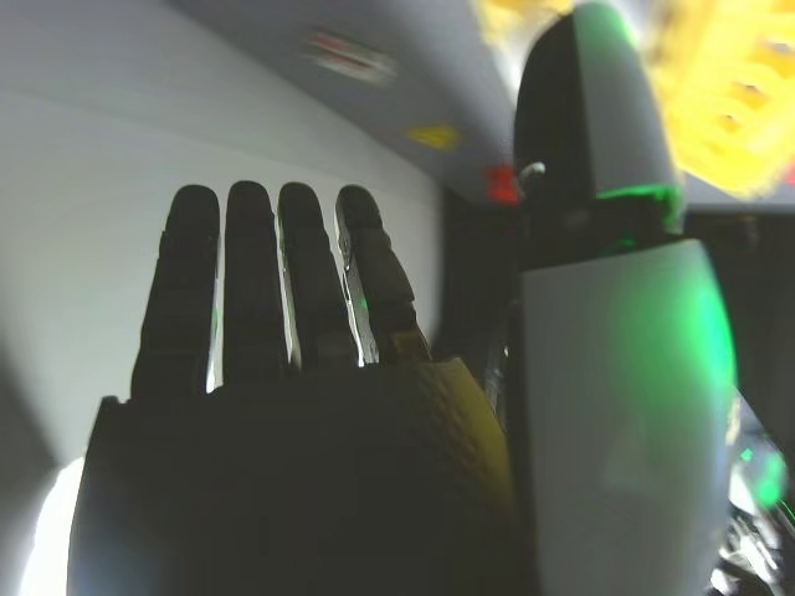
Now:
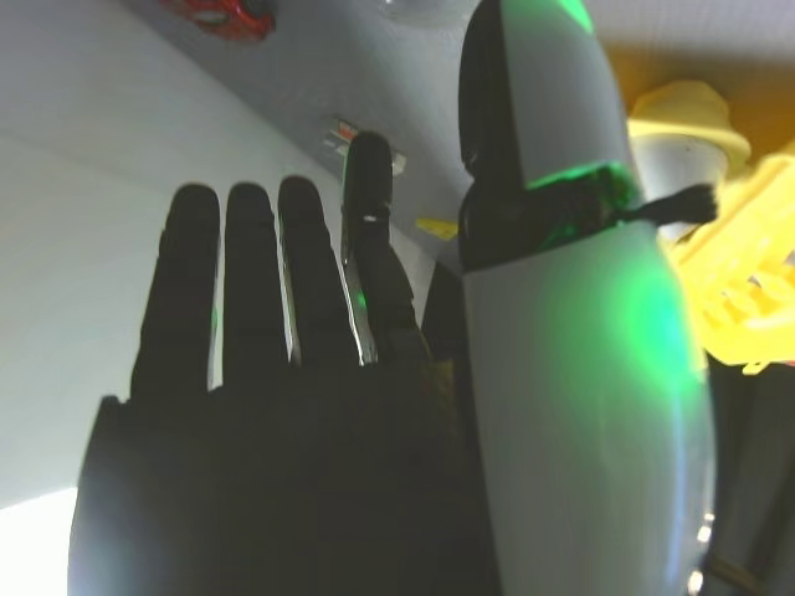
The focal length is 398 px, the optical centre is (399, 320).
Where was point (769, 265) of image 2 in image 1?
[754, 58]
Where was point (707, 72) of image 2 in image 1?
out of view
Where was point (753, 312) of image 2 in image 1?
[750, 119]
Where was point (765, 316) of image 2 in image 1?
[762, 118]
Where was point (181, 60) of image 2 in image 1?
[170, 10]
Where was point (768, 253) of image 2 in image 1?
[752, 50]
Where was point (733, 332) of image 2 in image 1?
[737, 152]
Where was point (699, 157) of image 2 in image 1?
out of view
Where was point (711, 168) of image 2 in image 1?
out of view
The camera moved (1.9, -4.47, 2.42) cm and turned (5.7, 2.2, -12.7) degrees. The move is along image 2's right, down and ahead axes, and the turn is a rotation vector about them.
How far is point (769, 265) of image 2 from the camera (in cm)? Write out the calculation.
Match in image 1: (754, 58)
Lens distortion: too large to triangulate
Depth: about 17.6 cm
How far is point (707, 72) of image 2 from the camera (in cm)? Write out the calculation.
Match in image 1: out of view, so can't triangulate
Depth: about 12.2 cm
